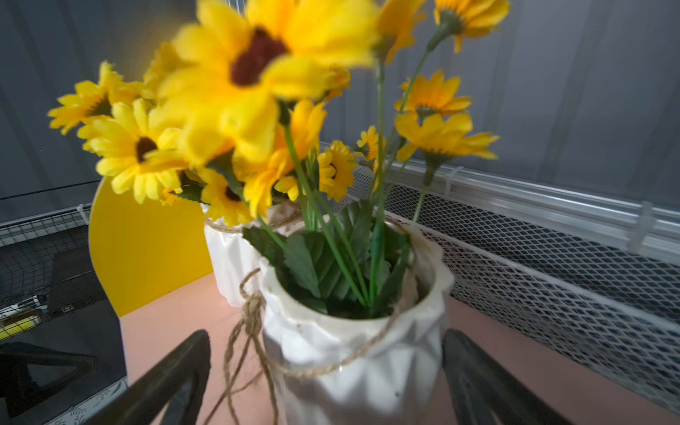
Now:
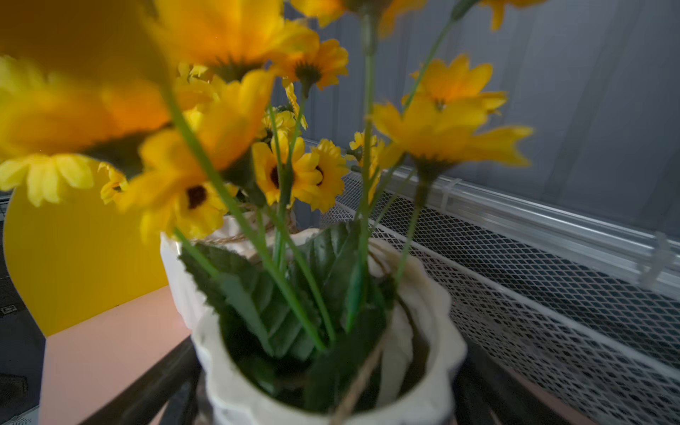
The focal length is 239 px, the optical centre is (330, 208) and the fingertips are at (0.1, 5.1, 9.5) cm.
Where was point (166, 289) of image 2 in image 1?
[210, 276]
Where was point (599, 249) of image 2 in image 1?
[590, 221]
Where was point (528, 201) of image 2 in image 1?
[525, 182]
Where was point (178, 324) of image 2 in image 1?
[222, 304]
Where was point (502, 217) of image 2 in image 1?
[500, 199]
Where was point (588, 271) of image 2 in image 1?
[581, 241]
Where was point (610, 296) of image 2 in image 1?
[602, 263]
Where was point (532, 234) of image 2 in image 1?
[528, 212]
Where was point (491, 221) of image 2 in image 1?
[490, 203]
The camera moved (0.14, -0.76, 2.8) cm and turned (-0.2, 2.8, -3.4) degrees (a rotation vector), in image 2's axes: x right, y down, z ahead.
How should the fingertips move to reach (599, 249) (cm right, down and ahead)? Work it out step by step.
Match in image 1: (590, 221)
Lens distortion: small
Without the rotation = (590, 221) rotated by (0.2, -2.8, 3.4) degrees = (565, 234)
Shift in x = 565 - 599 = -34 px
Pixels from centre = 565 - 330 = 235 px
Depth = (focal length * move right - pixels from centre * move ahead) / shift = (239 * 0.14 - 235 * 2.8) / (-34) = (33.46 - 658) / (-34) = -624.54 / (-34) = 18.4 cm
Right of the camera ≈ 20.8 cm
Down from the camera ≈ 3.0 cm
Offset = (right, down, depth) - fingertips = (20.8, 3.0, 18.4) - (0.1, 5.1, 9.5) = (20.7, -2.1, 8.9) cm
Between the fingers? no
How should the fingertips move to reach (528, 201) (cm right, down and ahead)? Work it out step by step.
Match in image 1: (525, 182)
Lens distortion: small
Without the rotation = (525, 182) rotated by (0.2, -2.8, 3.4) degrees = (507, 193)
Shift in x = 507 - 528 = -21 px
Pixels from centre = 507 - 330 = 177 px
Depth = (focal length * move right - pixels from centre * move ahead) / shift = (239 * 0.14 - 177 * 2.8) / (-21) = (33.46 - 495.6) / (-21) = -462.14 / (-21) = 22.0 cm
Right of the camera ≈ 18.4 cm
Down from the camera ≈ -0.6 cm
Offset = (right, down, depth) - fingertips = (18.4, -0.6, 22.0) - (0.1, 5.1, 9.5) = (18.3, -5.7, 12.5) cm
Between the fingers? no
